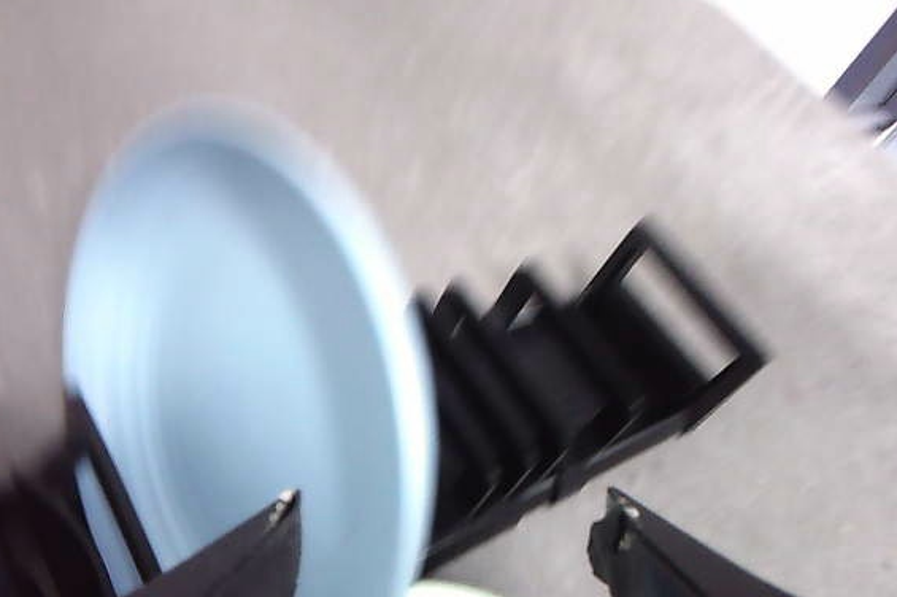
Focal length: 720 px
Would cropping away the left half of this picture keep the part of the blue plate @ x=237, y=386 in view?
no
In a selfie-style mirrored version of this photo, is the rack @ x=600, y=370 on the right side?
no
